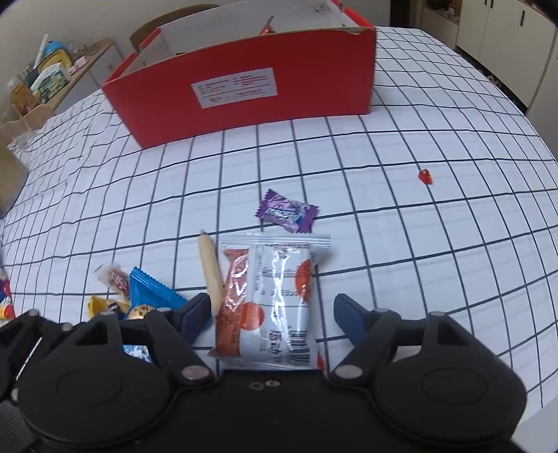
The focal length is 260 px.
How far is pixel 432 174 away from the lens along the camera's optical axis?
0.204 metres

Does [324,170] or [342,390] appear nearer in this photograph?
[342,390]

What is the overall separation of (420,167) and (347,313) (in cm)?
17.0

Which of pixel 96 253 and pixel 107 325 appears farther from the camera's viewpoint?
pixel 96 253

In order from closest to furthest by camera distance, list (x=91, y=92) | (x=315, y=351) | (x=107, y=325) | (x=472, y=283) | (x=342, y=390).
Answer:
(x=342, y=390), (x=107, y=325), (x=315, y=351), (x=472, y=283), (x=91, y=92)

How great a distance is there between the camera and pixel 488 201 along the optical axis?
182 millimetres

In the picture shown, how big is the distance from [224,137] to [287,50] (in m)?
0.118

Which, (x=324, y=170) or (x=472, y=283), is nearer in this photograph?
(x=472, y=283)

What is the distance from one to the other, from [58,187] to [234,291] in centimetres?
36.9

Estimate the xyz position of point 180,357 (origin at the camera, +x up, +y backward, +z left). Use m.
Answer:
(-0.032, -0.061, 0.025)

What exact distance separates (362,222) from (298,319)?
9.8 centimetres

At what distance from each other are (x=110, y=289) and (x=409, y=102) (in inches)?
15.16

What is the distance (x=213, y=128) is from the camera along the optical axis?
0.267 metres

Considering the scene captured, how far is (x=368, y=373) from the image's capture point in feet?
0.182

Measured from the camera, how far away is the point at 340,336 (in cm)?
16.0

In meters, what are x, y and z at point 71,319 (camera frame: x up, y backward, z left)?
(-0.083, -0.194, 0.205)

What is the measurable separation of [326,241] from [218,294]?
3.35 inches

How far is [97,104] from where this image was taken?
15.86 inches

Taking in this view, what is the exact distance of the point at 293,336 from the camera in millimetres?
133

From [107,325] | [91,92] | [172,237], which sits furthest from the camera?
[91,92]

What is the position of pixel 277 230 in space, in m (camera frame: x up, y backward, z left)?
(0.006, -0.204, -0.002)

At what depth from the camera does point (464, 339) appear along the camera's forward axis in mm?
65

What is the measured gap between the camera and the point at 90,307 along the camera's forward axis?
0.142 meters
